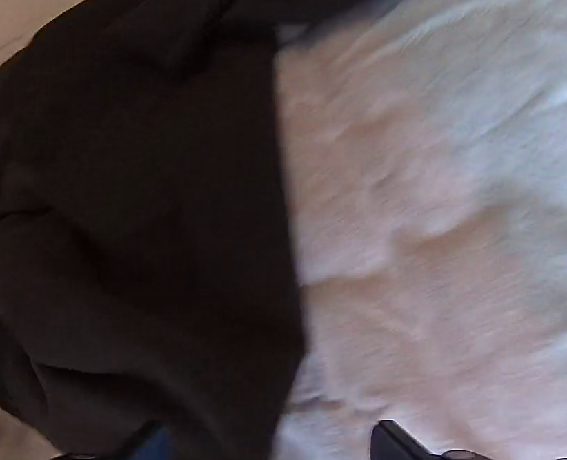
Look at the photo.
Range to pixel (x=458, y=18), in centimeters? I'd estimate 28.1 centimeters.
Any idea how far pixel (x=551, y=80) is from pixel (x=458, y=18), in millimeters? Best guess: 77 millimeters.
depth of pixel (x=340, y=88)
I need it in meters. Estimated at 0.302 meters.
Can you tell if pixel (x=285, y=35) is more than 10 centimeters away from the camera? Yes.
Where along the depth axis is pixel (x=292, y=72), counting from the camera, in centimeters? 32.7 centimeters.
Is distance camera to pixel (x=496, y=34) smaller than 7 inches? No.
